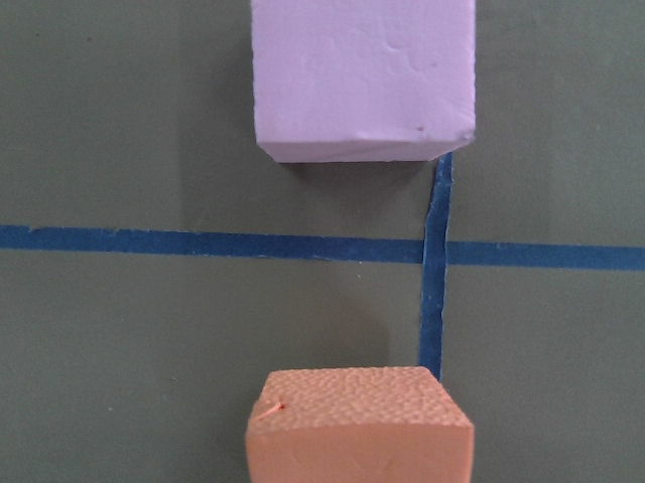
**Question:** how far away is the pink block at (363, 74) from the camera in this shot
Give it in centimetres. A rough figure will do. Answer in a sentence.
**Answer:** The range from the camera to the pink block at (363, 74) is 13 cm.

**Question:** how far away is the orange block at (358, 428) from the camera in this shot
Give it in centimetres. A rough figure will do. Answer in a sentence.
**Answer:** The range from the camera to the orange block at (358, 428) is 12 cm.

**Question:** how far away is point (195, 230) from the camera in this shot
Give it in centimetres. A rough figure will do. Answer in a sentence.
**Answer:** The range from the camera to point (195, 230) is 19 cm.

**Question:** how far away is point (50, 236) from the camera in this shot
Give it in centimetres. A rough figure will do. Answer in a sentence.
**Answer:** The range from the camera to point (50, 236) is 19 cm.

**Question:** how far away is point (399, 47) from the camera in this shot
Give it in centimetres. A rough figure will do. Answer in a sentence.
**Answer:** The range from the camera to point (399, 47) is 13 cm.

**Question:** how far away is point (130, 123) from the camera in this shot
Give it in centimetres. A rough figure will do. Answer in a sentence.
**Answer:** The range from the camera to point (130, 123) is 19 cm.

